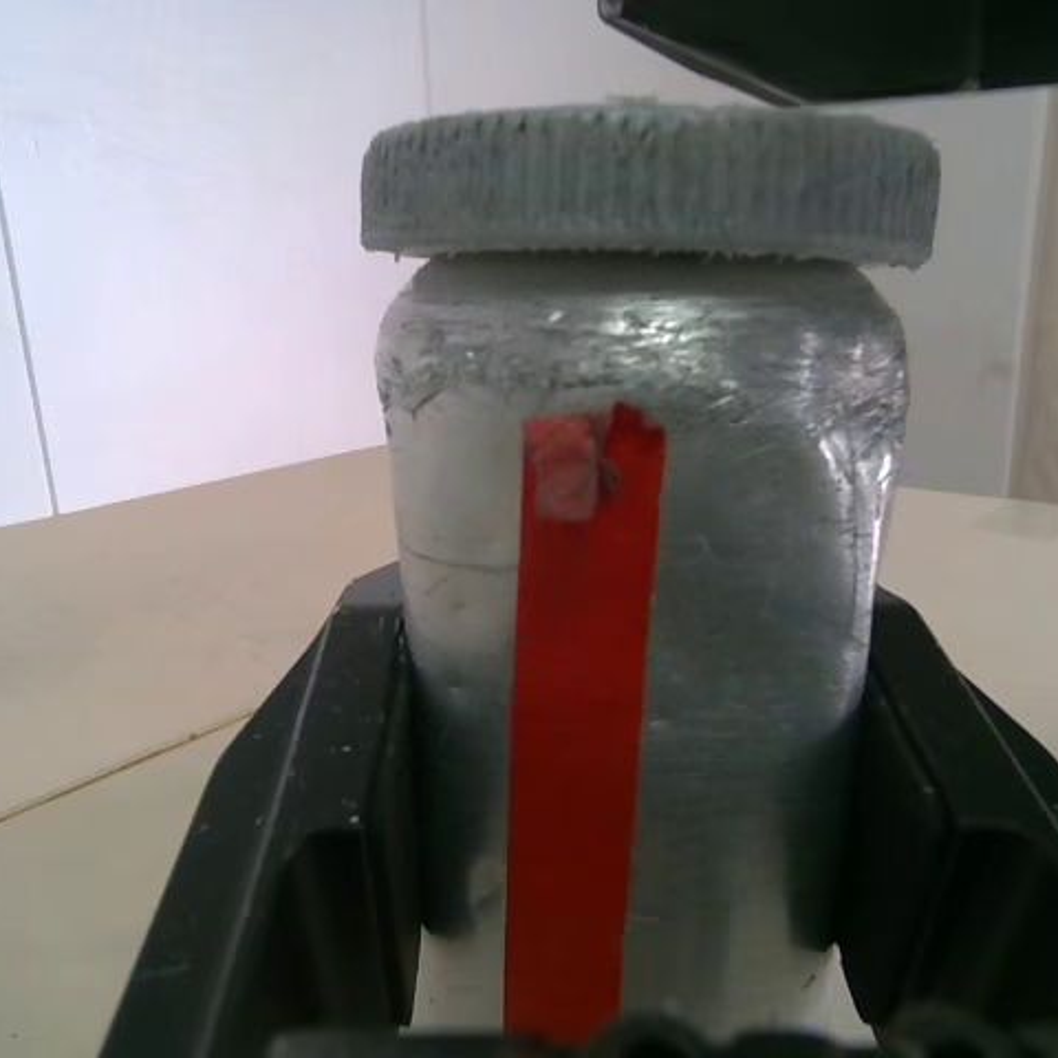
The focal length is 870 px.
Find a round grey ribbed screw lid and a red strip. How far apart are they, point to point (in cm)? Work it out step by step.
Round grey ribbed screw lid: at (746, 181), depth ≈ 5.8 cm
Red strip: at (594, 472), depth ≈ 5.9 cm
Gap across the image ≈ 2.2 cm
Depth gap = 5.9 - 5.8 = 0.1 cm
Distance = √(gap across the image² + depth gap²) = √(2.2² + 0.1²) = 2.2 cm
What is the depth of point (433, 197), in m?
0.061
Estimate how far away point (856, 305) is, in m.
0.063
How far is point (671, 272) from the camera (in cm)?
6.0
